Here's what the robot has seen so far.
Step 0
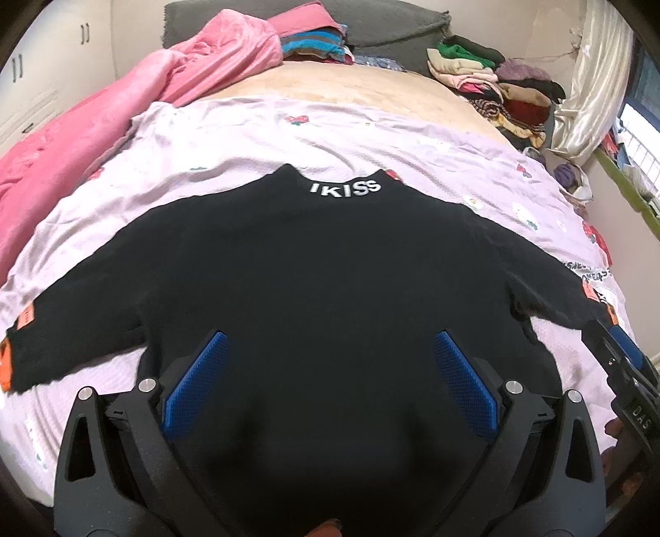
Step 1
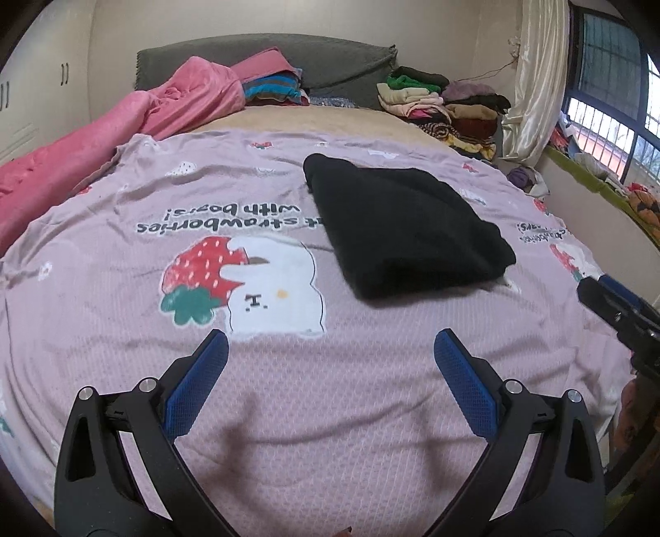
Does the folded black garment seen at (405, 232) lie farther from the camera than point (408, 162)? no
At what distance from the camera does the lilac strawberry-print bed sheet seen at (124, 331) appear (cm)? 15.2 centimeters or so.
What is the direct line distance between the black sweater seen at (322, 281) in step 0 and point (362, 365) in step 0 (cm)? About 8.3 centimeters.
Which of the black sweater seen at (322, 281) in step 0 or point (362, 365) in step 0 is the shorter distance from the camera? Point (362, 365) in step 0 is closer to the camera.
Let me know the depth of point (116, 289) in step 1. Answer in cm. 18.3 centimeters or so.
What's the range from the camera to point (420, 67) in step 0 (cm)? I'd estimate 139.6 centimeters.
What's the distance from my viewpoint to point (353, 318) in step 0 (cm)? Looks like 21.1 centimeters.
